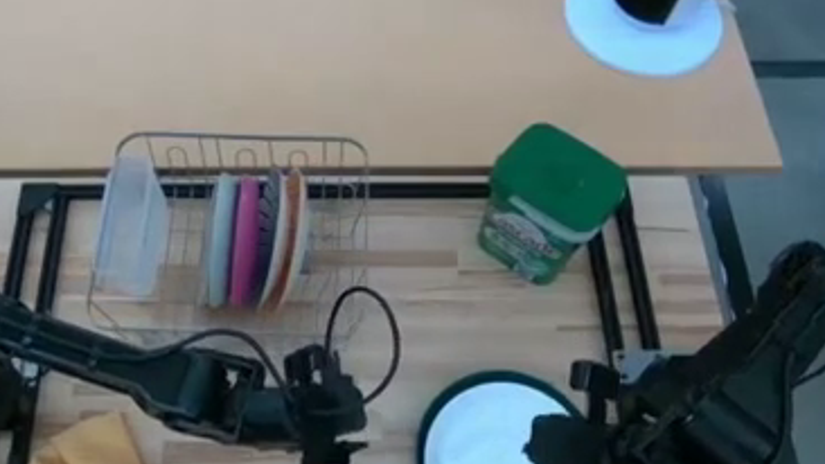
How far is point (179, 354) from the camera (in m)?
0.674
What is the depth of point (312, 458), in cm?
77.7
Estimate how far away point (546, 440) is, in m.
0.656
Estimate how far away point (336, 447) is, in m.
0.780
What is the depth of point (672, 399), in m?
0.889
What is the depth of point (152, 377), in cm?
66.2
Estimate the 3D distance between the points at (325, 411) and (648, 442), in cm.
27.5
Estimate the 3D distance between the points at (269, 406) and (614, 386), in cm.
34.9
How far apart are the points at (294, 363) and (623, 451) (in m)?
0.355
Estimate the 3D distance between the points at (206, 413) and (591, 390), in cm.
37.5
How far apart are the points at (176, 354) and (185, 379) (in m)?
0.026
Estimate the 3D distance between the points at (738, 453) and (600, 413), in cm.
17.7
